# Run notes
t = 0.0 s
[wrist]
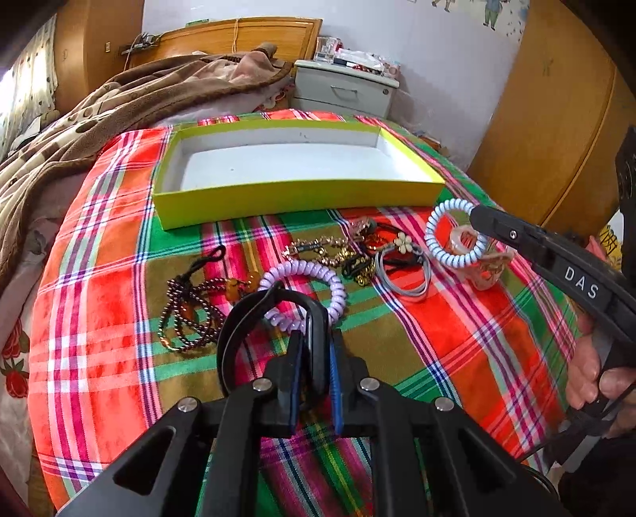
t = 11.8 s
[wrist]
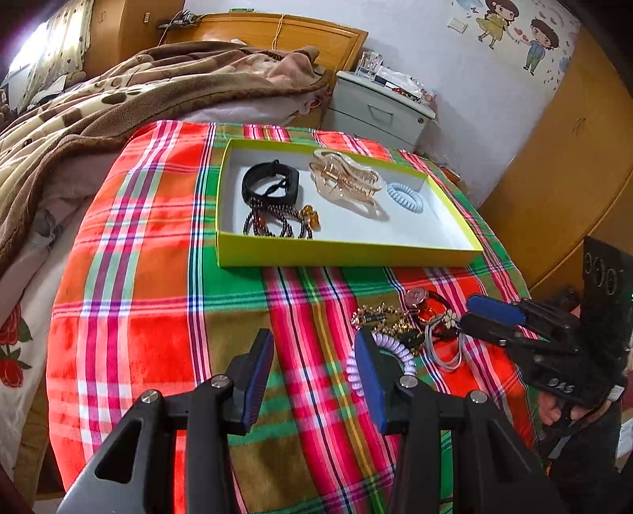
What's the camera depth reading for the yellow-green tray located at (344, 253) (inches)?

roughly 7.1 inches

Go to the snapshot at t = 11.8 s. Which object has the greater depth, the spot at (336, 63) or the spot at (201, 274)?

the spot at (336, 63)

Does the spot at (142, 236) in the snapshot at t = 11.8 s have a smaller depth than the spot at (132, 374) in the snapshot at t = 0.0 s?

no

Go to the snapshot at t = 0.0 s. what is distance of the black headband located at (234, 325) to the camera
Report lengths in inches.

roughly 4.6 inches

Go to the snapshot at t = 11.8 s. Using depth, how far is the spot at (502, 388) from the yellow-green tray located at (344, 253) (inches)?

roughly 8.4 inches

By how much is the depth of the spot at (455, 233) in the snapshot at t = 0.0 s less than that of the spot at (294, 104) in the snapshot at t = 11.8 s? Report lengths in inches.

17.2 inches

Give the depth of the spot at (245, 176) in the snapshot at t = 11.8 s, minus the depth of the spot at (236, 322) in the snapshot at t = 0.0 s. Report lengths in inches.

3.7 inches

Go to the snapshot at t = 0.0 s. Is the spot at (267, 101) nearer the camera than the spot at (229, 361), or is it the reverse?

the spot at (229, 361)

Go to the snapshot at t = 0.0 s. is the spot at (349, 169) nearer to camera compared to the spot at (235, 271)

no

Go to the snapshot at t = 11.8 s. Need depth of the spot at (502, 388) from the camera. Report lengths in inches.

roughly 6.6 inches

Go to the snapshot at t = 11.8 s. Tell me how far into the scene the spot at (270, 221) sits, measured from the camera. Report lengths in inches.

roughly 8.0 inches

